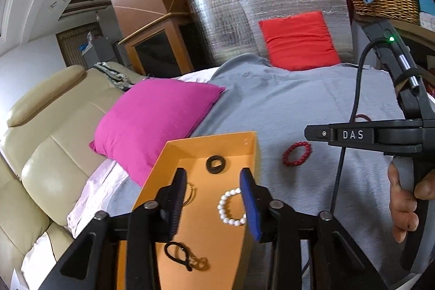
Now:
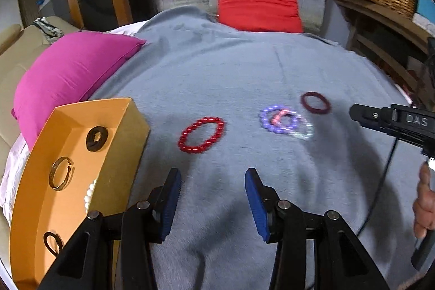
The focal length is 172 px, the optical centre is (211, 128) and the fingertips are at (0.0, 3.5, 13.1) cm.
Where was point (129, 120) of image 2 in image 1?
[255, 147]
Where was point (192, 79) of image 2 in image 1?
[277, 117]
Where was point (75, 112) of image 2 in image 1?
[187, 145]
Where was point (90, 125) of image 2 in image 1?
[205, 155]
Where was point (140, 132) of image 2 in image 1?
[259, 156]
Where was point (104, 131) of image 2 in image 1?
[221, 158]
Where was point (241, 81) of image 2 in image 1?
[311, 115]
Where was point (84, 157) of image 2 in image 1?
[206, 179]
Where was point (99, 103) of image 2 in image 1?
[215, 137]
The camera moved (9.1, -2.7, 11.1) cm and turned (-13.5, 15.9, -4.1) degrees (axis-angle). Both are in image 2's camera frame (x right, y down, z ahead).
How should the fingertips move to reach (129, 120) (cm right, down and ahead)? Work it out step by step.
In image 1: (255, 147)
Lens distortion: too large to triangulate
Depth by eye ~ 18.1 cm
Right of the camera ~ -9.4 cm
Down from the camera ~ -1.0 cm
From the fingertips = (right, down, depth) - fingertips = (-9.4, -1.0, 18.1) - (0.0, 3.5, 13.1) = (-9.4, -4.5, 5.0) cm
Between the fingers? no
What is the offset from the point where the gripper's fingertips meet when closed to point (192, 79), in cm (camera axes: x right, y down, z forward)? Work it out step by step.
In image 1: (277, 117)
Lens distortion: too large to triangulate
Depth by eye ~ 32.8 cm
Right of the camera ~ -3.8 cm
Down from the camera ~ -9.7 cm
From the fingertips = (right, down, depth) - fingertips = (-3.8, -9.7, 32.8) - (0.0, 3.5, 13.1) = (-3.8, -13.2, 19.7) cm
Between the fingers? no
